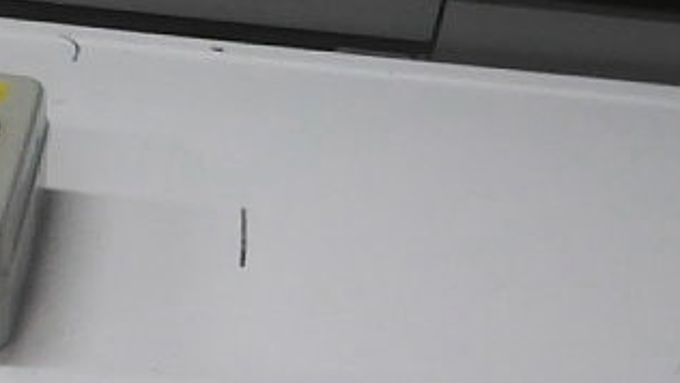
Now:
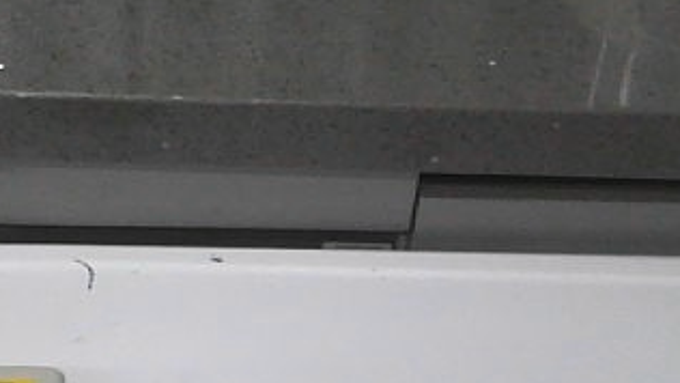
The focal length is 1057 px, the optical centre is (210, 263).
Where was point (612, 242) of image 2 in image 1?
[652, 70]
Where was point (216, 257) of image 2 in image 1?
[217, 47]
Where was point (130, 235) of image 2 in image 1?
[123, 21]
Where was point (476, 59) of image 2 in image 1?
out of view
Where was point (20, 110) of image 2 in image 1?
out of view
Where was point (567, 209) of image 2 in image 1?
[607, 26]
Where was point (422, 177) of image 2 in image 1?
out of view
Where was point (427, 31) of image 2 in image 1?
out of view
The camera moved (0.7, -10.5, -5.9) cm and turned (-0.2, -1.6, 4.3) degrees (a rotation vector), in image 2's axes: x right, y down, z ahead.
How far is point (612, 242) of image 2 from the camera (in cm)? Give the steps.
In image 1: (652, 70)
Lens distortion: small
Corrected for the turn = (652, 70) rotated by (0.2, 1.6, -4.3) degrees = (671, 30)
Parallax in y = 30 − 242 = -212 px
Pixels from centre = 30 − 263 = -233 px
Depth = (focal length × move down − pixels from centre × move ahead) / parallax = (1057 × (-10.5) − (-233) × (-5.9)) / (-212) = (-11098.5 − 1374.7) / (-212) = -12473.2 / (-212) = 58.8 cm
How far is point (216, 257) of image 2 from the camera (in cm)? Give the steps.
In image 1: (217, 47)
Lens distortion: small
Corrected for the turn = (217, 47) rotated by (0.2, 1.6, -4.3) degrees = (230, 42)
Parallax in y = 42 − 257 = -215 px
Pixels from centre = 42 − 263 = -221 px
Depth = (focal length × move down − pixels from centre × move ahead) / parallax = (1057 × (-10.5) − (-221) × (-5.9)) / (-215) = (-11098.5 − 1303.9) / (-215) = -12402.4 / (-215) = 57.7 cm
